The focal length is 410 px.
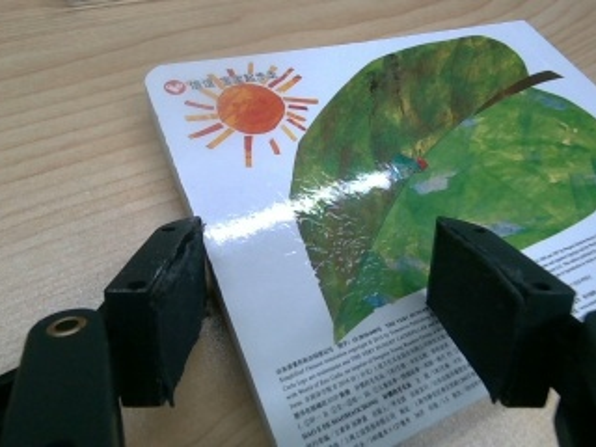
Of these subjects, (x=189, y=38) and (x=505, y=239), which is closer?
(x=505, y=239)

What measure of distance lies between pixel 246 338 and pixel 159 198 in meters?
0.059

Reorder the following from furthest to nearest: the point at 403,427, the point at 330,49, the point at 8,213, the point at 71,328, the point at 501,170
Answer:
the point at 330,49 → the point at 501,170 → the point at 8,213 → the point at 403,427 → the point at 71,328

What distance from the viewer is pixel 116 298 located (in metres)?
0.063

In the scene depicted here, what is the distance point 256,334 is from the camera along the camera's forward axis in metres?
0.086

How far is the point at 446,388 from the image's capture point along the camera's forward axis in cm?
8.9

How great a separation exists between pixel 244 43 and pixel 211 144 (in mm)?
80

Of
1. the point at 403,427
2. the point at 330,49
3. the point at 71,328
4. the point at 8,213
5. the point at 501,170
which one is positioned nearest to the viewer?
the point at 71,328

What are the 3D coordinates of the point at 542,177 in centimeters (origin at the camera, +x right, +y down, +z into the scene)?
(8.0, -1.5, 13.6)

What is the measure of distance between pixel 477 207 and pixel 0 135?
148 mm

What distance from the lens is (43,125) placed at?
0.128 metres

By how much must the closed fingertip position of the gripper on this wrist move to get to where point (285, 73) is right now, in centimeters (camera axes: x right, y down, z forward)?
(-0.9, -6.0, 2.7)

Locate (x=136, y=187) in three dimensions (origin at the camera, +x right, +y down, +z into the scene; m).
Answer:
(-0.050, -0.011, 0.124)

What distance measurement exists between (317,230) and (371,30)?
136 millimetres

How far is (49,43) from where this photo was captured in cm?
14.7

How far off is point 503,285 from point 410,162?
0.063 meters

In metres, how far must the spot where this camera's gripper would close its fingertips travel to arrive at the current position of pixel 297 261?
0.018

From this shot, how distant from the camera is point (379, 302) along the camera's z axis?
95 mm

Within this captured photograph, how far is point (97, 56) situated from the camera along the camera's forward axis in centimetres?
14.9

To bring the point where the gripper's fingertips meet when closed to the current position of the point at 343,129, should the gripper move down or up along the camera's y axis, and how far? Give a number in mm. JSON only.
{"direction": "up", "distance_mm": 37}

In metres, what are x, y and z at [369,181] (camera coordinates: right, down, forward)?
(0.020, -0.012, 0.116)

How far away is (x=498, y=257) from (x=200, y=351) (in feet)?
0.231

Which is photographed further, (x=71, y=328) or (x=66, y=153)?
(x=66, y=153)

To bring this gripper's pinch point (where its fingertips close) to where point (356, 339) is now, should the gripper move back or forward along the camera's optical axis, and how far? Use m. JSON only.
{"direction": "back", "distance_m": 0.024}

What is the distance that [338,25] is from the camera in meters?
0.192

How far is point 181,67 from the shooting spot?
0.129m

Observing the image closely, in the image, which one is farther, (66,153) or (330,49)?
(330,49)
